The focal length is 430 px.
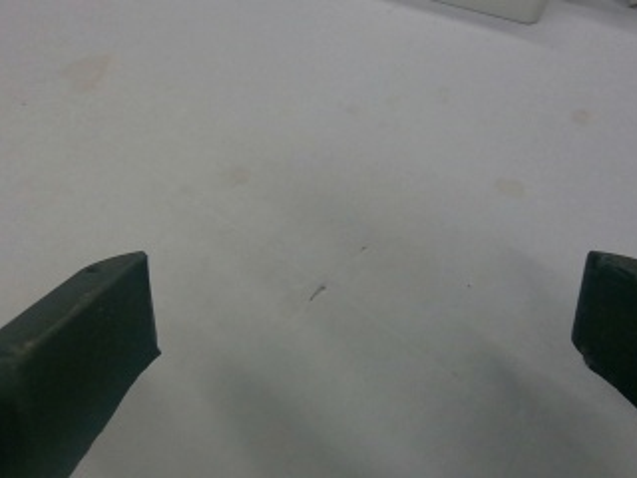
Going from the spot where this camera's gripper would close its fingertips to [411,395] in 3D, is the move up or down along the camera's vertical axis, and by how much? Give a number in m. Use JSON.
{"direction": "down", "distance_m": 0.033}

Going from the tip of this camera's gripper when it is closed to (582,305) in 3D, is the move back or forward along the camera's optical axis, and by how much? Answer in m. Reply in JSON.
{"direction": "back", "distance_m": 0.026}

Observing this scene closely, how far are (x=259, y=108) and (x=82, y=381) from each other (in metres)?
0.120

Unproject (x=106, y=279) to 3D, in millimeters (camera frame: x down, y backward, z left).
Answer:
(7, -73, 36)

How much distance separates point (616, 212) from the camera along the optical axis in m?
0.131

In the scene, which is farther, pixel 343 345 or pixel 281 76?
pixel 281 76

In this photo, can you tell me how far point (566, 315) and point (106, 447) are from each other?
124mm

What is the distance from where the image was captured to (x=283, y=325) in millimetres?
119

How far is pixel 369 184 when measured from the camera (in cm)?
14.2

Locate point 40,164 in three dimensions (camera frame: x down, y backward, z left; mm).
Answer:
(-27, -154, 99)

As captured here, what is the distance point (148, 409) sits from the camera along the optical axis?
0.362 ft

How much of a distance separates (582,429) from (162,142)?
15.4cm

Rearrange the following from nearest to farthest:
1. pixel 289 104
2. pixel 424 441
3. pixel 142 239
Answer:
pixel 424 441
pixel 142 239
pixel 289 104

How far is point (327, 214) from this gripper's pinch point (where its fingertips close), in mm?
29

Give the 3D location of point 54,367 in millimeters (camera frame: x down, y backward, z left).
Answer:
(18, -61, 37)

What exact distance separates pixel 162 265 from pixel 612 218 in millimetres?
137

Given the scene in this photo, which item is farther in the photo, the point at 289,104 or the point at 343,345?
the point at 289,104

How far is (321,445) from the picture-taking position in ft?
0.341

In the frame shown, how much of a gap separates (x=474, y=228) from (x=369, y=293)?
3.9 cm

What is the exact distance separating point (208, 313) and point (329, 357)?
0.120ft

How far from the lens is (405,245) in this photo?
13.0cm

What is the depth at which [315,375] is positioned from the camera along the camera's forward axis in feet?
0.368

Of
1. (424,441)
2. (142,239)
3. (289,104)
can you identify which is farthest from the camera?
(289,104)

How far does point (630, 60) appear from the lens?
16.3 cm

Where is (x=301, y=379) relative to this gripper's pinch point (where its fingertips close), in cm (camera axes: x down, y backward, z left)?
(3.0, 0.0, 1.4)

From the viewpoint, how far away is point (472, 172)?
142 mm

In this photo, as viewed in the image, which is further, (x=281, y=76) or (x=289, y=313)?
(x=281, y=76)
